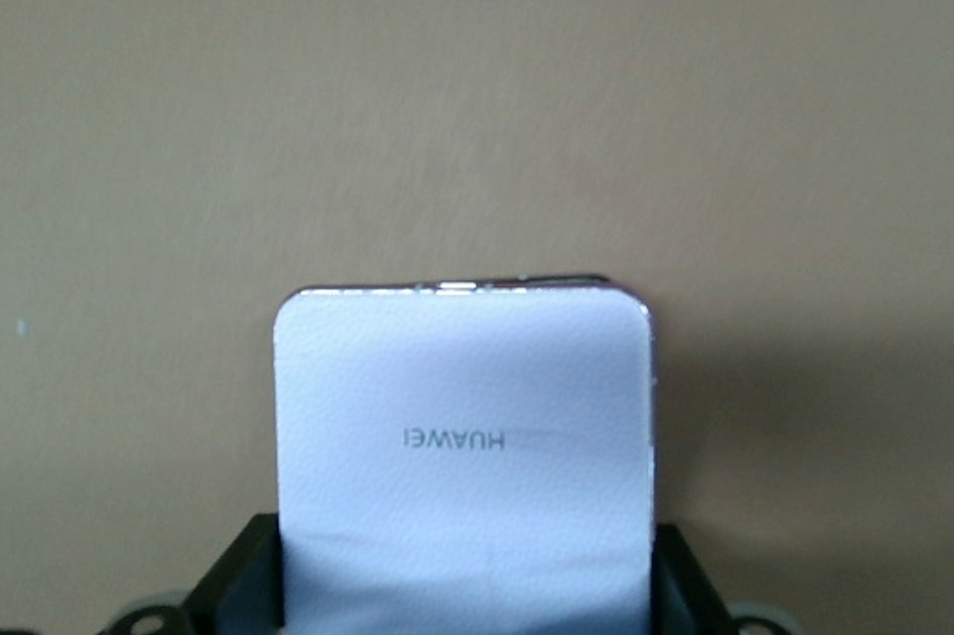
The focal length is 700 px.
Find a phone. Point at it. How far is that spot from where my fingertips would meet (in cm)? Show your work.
Where the fingertips would meet: at (474, 545), depth ~ 16.4 cm
Phone: at (466, 422), depth ~ 13.7 cm
Forward = object depth - fingertip depth = 13.7 - 16.4 = -2.7 cm
Right of the fingertips ~ 0.0 cm
Down from the fingertips ~ -3.4 cm
Straight-line distance = sqrt(forward**2 + right**2 + down**2) = sqrt((-2.7)**2 + 0.0**2 + (-3.4)**2) = 4.3 cm
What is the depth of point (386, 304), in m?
0.138
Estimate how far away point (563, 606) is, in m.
0.135
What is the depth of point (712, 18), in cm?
15.5
